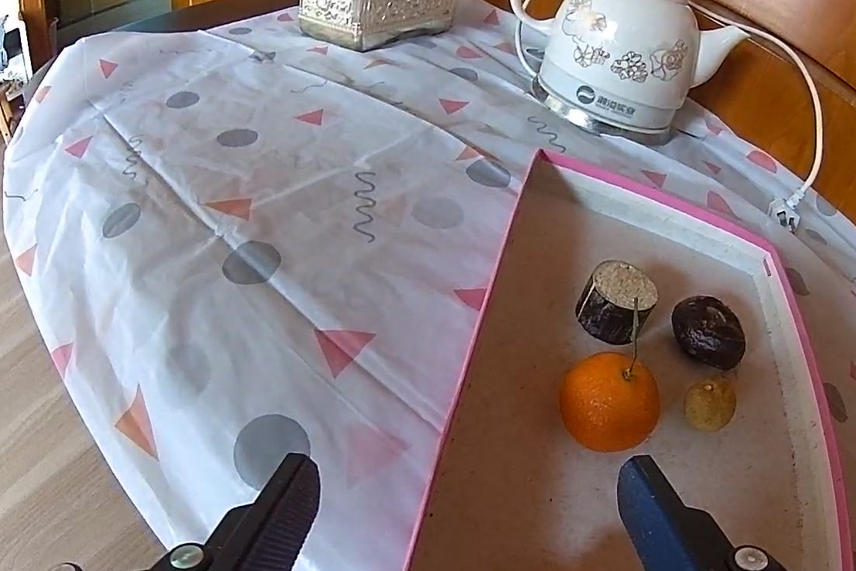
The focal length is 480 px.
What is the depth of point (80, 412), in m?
0.179
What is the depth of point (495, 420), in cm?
18.8
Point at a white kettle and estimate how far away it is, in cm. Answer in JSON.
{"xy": [627, 52], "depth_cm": 34.5}
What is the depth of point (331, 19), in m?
0.430
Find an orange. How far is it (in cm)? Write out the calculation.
Location: (610, 401)
Edge pixels: (609, 352), (609, 451)
Span in pixels = 451 - 352 = 99 px
True span ≈ 3.8 cm
Distance = focal length · true span / span in pixels = 480 · 3.8 / 99 = 18.4 cm
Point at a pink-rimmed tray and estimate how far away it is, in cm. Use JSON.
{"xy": [520, 509], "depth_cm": 16.6}
